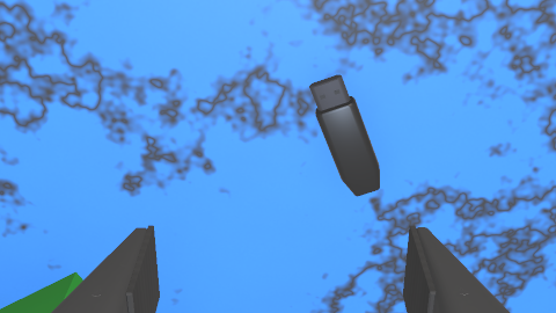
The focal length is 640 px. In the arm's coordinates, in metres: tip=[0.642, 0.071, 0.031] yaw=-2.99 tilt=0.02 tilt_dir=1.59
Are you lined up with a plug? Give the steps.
Plug: pixel (345, 136)
Where the gripper would land: (283, 151)
Offset right in the image ≈ 0.015 m
Offset up in the image ≈ 0.008 m
Image right, in the arm's axes = (cos(yaw), sin(yaw)) = (cos(-2.99), sin(-2.99)) = (-0.989, -0.151)
Image up, in the arm's axes = (-sin(yaw), cos(yaw)) = (0.151, -0.989)
Move = offset right · image right + offset up · image up = 0.015 · (-0.989, -0.151) + 0.008 · (0.151, -0.989) = (-0.014, -0.010) m
Target = tip + move = (0.642, 0.071) + (-0.014, -0.010) = (0.628, 0.061) m
Distance to move = √((-0.014)² + (-0.010)²) = 0.017 m
Lined up (within 0.02 m)? 0.017 < 0.02, so yes
